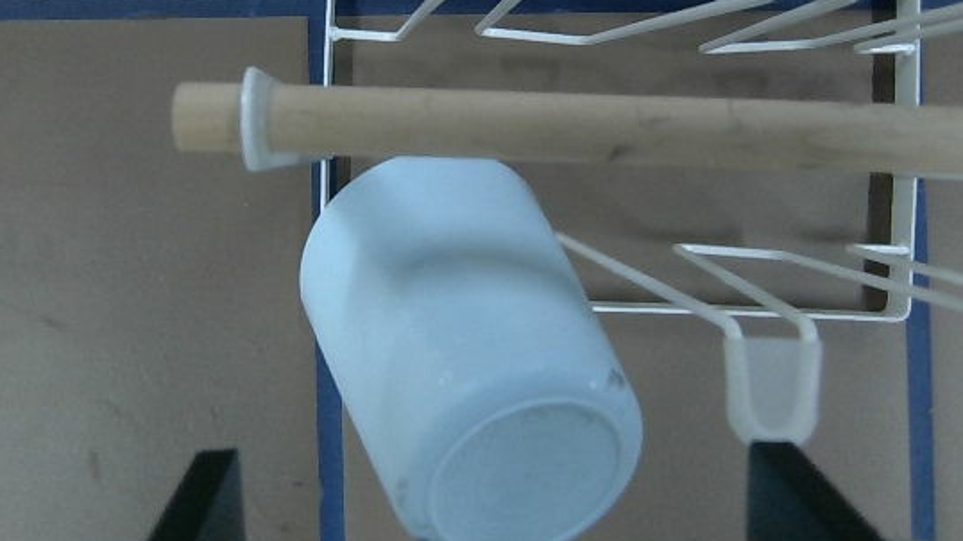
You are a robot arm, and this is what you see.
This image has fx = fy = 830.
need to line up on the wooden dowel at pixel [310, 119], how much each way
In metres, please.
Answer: About 0.034 m to the left and 0.066 m up.
